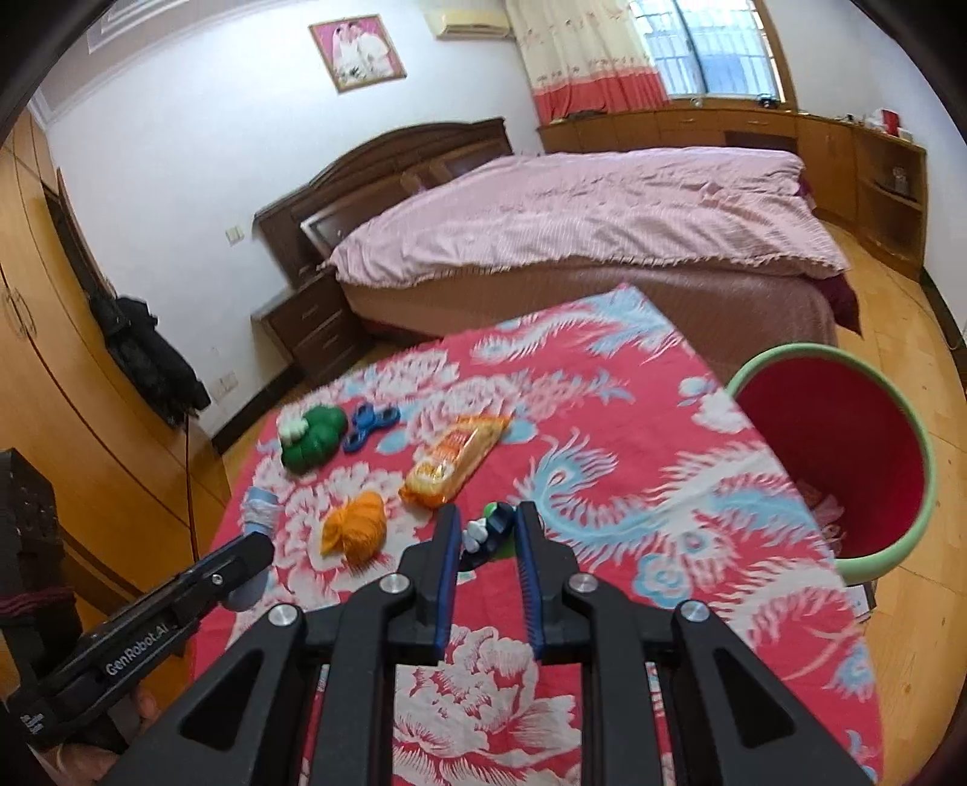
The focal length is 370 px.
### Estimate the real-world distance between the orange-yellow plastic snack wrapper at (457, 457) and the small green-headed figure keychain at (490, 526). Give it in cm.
16.3 cm.

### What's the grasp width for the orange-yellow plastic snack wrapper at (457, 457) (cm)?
4.1 cm.

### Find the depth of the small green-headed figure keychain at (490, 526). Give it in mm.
126 mm.

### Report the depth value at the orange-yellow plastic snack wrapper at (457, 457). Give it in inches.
11.3 in.

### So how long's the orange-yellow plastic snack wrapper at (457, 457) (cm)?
9.4 cm.

